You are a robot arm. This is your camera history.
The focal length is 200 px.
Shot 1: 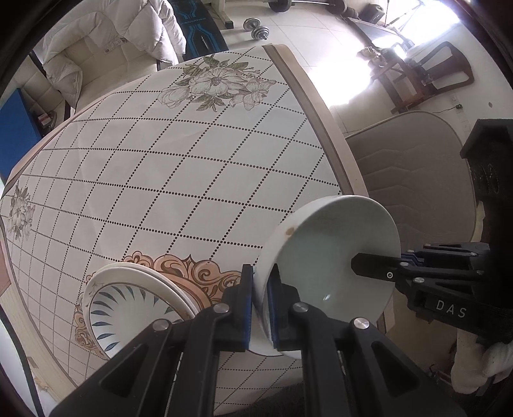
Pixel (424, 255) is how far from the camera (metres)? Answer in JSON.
{"result_m": 0.121}
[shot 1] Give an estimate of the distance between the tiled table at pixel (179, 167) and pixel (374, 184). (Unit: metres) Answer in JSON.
{"result_m": 0.473}
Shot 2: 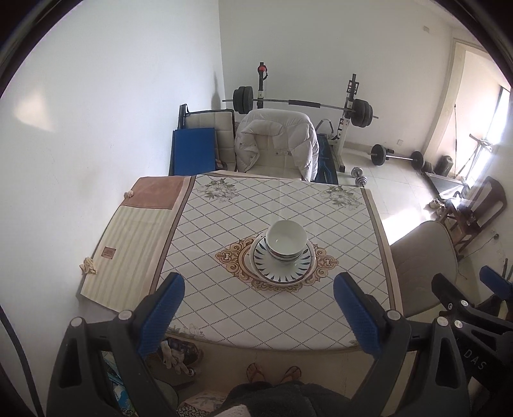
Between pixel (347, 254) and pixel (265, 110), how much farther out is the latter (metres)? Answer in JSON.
{"result_m": 0.515}
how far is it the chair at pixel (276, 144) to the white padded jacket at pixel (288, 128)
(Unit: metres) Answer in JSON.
{"result_m": 0.141}
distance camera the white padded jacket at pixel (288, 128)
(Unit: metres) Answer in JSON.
{"result_m": 1.134}
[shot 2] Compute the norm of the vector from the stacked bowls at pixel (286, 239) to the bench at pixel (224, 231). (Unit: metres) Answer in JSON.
{"result_m": 0.246}
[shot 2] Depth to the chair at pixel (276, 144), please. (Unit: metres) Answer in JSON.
{"result_m": 1.223}
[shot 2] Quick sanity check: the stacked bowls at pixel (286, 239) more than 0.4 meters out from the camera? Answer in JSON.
{"result": true}
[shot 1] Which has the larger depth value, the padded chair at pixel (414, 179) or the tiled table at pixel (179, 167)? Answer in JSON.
{"result": "padded chair"}
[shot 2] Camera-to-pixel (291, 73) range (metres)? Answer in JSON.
{"result_m": 1.711}
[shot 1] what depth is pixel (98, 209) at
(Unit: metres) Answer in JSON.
{"result_m": 0.225}
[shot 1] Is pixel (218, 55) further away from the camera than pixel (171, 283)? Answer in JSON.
{"result": true}
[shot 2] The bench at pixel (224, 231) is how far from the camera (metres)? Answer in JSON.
{"result_m": 0.675}
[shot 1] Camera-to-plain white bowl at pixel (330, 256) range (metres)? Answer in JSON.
{"result_m": 0.143}
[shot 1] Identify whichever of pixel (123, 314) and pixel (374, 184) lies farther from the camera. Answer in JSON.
{"result": "pixel (374, 184)"}
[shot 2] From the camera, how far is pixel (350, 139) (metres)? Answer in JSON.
{"result_m": 2.226}
